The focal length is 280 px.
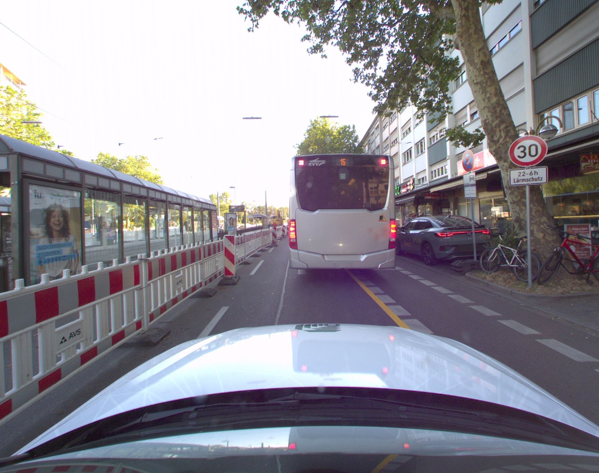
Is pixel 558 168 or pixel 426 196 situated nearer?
pixel 558 168

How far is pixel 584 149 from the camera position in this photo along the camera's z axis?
328 inches

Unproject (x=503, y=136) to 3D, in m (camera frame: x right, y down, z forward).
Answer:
(4.42, -2.13, 5.63)

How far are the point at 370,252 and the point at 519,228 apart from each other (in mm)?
3317

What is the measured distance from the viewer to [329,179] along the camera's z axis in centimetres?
630

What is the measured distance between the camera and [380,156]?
20.6ft

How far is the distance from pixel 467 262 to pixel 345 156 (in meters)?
4.37

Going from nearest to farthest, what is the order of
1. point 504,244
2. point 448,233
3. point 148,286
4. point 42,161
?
point 148,286
point 42,161
point 504,244
point 448,233

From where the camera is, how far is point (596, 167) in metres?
7.84

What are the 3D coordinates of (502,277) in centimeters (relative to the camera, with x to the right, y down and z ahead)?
(458, 91, 604)

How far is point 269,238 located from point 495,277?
487 inches

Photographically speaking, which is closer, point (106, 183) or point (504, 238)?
point (504, 238)

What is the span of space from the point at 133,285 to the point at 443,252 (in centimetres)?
790

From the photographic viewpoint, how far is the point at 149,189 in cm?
899

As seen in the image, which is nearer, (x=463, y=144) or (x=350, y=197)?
(x=350, y=197)

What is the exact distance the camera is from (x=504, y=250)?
250 inches

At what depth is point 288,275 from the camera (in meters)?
7.75

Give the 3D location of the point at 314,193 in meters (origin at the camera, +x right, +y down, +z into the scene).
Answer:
(0.36, -0.99, 6.37)

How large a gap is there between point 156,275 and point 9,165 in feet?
10.9

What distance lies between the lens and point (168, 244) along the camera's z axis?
10.4 m

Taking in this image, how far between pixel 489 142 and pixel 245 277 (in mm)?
6773

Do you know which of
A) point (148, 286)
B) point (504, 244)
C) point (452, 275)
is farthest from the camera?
point (452, 275)

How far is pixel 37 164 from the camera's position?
510 centimetres
